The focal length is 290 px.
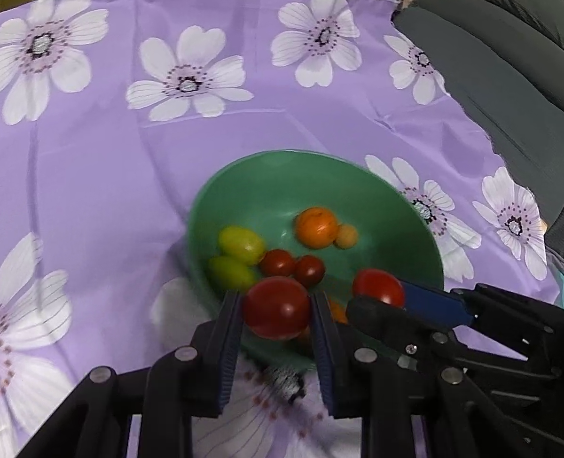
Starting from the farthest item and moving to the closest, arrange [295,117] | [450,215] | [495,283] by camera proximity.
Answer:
1. [295,117]
2. [450,215]
3. [495,283]

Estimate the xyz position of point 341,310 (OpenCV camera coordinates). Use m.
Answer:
(0.046, 0.063, 0.214)

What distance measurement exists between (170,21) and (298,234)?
0.467 metres

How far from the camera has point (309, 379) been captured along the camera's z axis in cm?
20.9

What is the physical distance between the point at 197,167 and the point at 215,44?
318 mm

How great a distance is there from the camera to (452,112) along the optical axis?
0.534 m

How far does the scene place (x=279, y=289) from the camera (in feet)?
0.372

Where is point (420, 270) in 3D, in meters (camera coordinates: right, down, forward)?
(0.125, 0.038, 0.236)

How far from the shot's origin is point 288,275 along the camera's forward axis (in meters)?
0.257

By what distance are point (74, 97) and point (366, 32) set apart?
2.089 feet

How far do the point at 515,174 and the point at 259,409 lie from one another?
0.670 meters

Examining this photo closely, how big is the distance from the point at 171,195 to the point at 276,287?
0.212 metres

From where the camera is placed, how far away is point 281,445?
5.93 inches

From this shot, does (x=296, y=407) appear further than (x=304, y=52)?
No

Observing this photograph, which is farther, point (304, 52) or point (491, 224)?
point (304, 52)

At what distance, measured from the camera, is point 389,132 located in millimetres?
581

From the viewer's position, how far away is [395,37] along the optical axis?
58.6 cm

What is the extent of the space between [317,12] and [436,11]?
498 millimetres

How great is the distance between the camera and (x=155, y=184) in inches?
11.36

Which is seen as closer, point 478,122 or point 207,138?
point 207,138

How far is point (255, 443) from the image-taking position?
0.157 meters

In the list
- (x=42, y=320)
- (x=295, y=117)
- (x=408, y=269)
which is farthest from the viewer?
(x=295, y=117)

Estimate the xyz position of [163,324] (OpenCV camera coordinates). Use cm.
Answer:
(-8.7, 7.1, 19.2)
